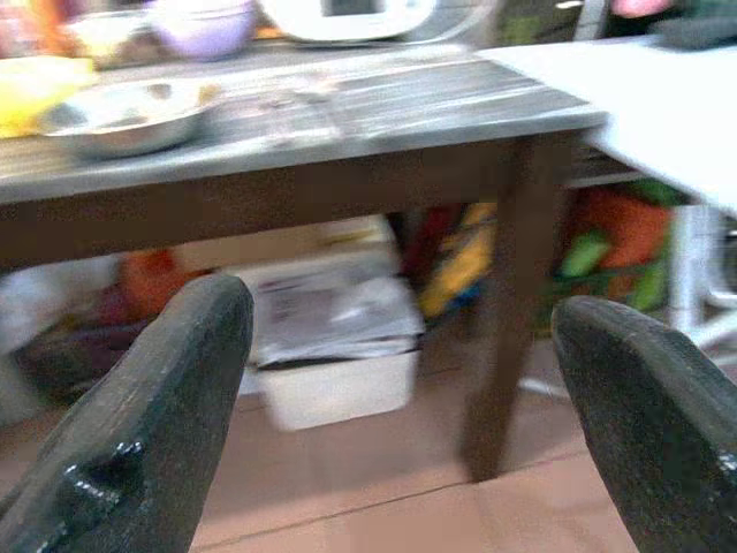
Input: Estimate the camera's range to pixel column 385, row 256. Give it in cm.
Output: 101.4 centimeters
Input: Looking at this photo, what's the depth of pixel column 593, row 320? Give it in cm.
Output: 8.7 centimeters
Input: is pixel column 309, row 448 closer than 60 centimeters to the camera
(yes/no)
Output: no
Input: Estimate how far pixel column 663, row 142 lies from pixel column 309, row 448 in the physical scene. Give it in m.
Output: 0.845 meters
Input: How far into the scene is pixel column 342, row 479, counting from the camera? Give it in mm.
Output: 925 millimeters
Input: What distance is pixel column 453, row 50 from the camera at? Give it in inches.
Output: 27.1 inches
